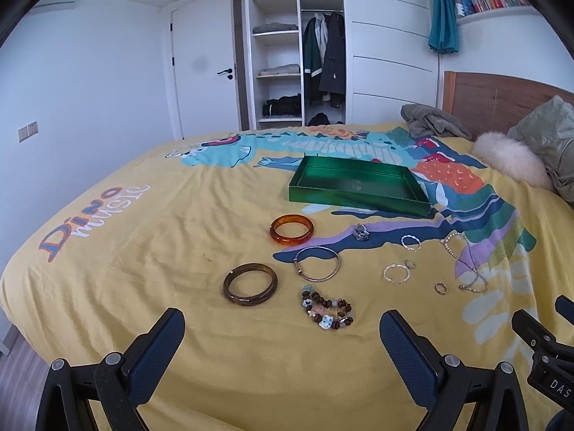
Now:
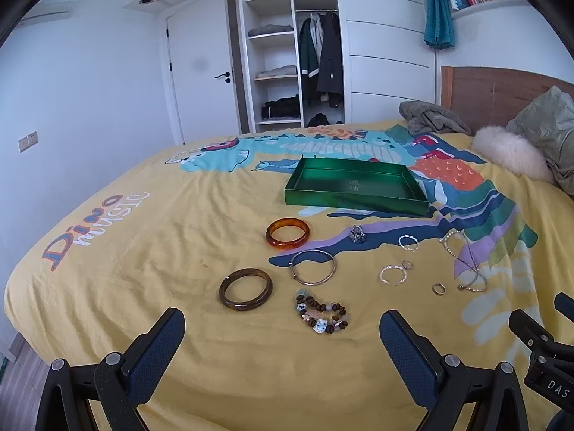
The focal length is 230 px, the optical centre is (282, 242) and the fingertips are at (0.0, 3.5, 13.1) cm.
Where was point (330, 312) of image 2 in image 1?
[336, 308]
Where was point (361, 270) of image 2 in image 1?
[365, 267]
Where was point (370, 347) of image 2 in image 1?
[375, 343]
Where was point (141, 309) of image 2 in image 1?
[143, 303]
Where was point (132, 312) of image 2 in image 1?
[133, 305]
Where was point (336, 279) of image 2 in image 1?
[341, 276]
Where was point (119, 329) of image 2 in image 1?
[120, 323]
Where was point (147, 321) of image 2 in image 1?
[148, 315]
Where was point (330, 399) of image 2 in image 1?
[337, 395]
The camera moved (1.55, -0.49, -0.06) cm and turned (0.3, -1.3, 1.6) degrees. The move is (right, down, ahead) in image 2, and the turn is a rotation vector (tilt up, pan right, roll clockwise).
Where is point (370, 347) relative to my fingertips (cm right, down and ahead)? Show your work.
Same point in image 1: (375, 343)
Lens distortion: too large to triangulate
Depth ~ 22.2 cm
Right of the camera ~ 9.7 cm
Down from the camera ~ 11.7 cm
From the fingertips = (right, down, depth) - fingertips = (9.7, 11.7, 22.2) - (0.0, 3.5, 13.1) = (9.7, 8.2, 9.1) cm
Is that point where the fingertips would close? no
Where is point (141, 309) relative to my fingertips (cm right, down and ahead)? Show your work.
Same point in image 1: (143, 303)
Lens distortion: too large to triangulate
Depth ~ 27.1 cm
Right of the camera ~ -19.8 cm
Down from the camera ~ 9.5 cm
From the fingertips = (right, down, depth) - fingertips = (-19.8, 9.5, 27.1) - (0.0, 3.5, 13.1) = (-19.8, 6.0, 14.0) cm
Is that point where the fingertips would close? no
